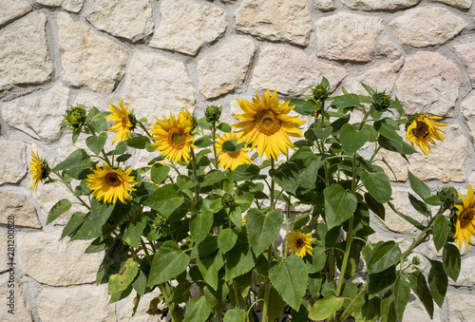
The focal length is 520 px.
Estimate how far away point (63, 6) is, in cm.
188.5
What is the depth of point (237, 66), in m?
1.91
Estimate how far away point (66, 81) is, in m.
1.92
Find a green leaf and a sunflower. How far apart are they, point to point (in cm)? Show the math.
Green leaf: pixel (290, 279), depth ≈ 130.0 cm
Sunflower: pixel (268, 124), depth ≈ 122.9 cm
Difference in the image plane ≈ 38.5 cm
Depth difference = 130.0 - 122.9 = 7.1 cm
Total distance = √(difference in the image plane² + depth difference²) = √(38.5² + 7.1²) = 39.1 cm
